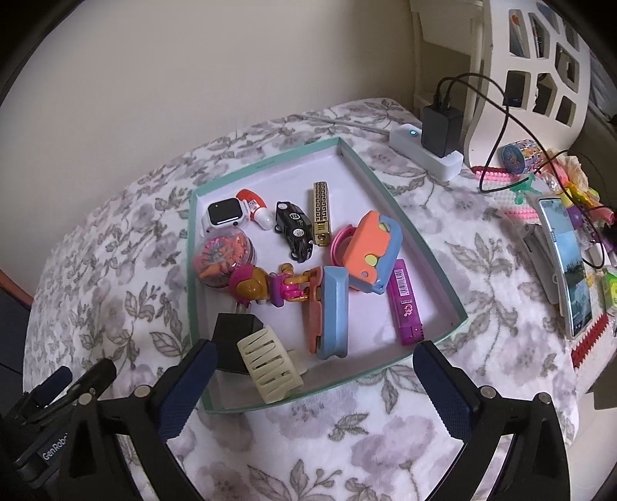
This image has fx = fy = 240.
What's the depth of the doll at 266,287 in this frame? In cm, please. ~20.4 centimetres
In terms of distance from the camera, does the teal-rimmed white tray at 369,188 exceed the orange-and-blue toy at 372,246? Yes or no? Yes
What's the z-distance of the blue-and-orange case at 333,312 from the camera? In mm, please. ~162 millimetres
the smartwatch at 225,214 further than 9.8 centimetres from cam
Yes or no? Yes
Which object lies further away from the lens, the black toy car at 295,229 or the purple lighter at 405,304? The black toy car
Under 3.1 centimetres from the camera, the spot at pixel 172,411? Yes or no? No
